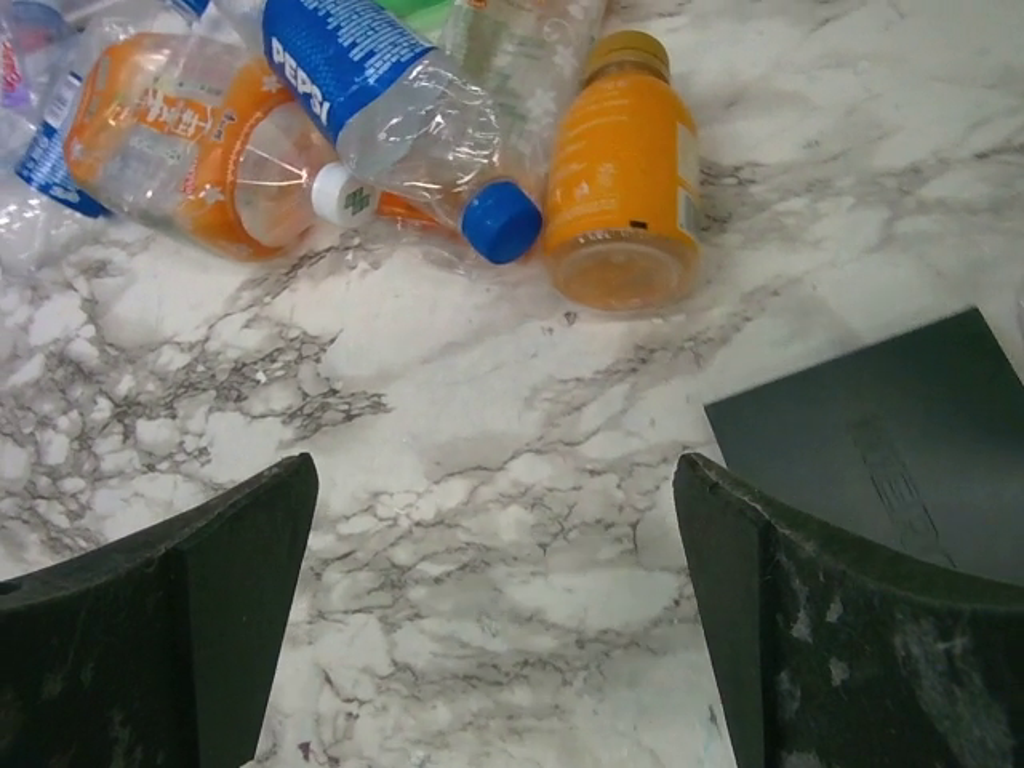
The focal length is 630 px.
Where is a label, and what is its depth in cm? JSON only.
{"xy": [340, 52], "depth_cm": 27.4}
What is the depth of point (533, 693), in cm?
26.8
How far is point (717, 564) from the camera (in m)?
0.117
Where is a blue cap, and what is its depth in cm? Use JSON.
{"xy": [503, 223], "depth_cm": 24.5}
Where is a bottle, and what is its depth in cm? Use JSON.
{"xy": [620, 239], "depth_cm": 23.0}
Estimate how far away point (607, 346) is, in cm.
28.9
